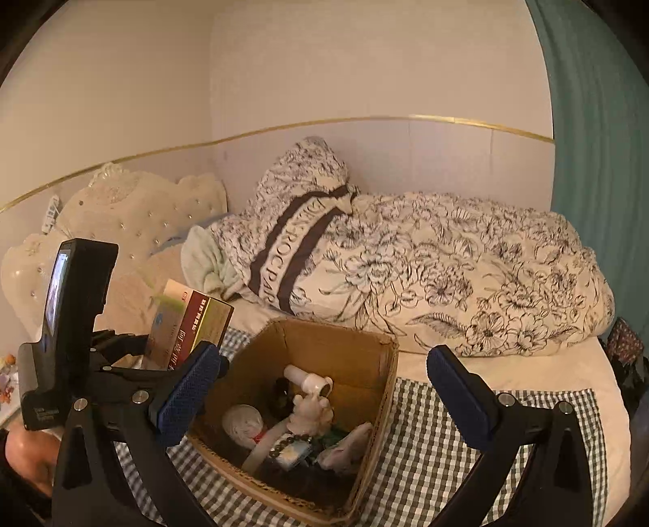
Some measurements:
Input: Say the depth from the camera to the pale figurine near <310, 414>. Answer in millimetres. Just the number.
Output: 336
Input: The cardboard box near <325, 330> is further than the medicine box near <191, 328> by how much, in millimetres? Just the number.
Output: 238
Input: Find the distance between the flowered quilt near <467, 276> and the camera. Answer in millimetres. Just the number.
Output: 502
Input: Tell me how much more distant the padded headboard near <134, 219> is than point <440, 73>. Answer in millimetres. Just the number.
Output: 261
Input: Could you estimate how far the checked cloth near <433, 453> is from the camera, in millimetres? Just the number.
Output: 301
